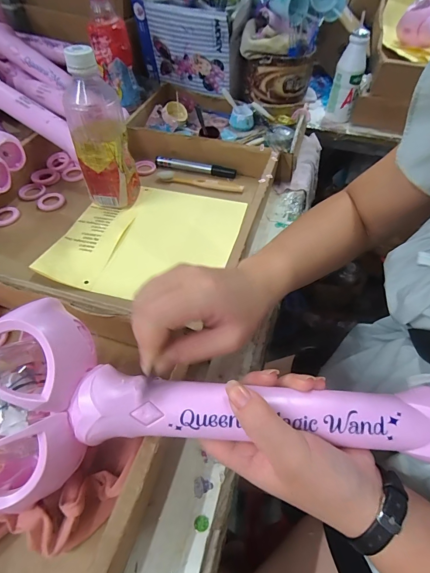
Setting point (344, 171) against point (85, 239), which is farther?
point (344, 171)

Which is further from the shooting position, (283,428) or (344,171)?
(344,171)

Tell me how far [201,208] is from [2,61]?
0.455m

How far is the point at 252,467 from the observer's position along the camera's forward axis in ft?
0.689

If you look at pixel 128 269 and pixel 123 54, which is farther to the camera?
pixel 123 54

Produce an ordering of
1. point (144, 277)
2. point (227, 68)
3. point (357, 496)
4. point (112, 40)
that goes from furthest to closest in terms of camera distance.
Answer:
point (227, 68) > point (112, 40) > point (144, 277) > point (357, 496)

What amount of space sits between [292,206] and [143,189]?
232 mm

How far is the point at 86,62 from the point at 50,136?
0.176 m

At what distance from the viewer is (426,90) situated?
0.675ft

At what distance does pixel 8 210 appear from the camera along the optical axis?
0.459m

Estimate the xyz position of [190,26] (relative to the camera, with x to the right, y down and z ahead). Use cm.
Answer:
(-4.0, -43.8, 54.3)

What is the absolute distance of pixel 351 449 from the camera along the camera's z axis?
0.694 feet

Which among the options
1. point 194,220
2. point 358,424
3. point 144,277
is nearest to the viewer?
point 358,424

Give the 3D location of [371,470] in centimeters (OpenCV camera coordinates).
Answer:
(10.1, 12.0, 20.3)

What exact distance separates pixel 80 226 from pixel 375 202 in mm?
365

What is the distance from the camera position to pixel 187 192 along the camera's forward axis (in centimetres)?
49.7

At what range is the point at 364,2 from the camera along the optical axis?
0.763m

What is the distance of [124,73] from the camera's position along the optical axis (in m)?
0.541

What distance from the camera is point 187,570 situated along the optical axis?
22.6 centimetres

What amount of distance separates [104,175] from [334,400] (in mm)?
381

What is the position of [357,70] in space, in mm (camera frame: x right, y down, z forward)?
(262, -396, 582)

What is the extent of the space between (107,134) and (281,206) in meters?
0.269

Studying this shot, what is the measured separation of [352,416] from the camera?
208mm
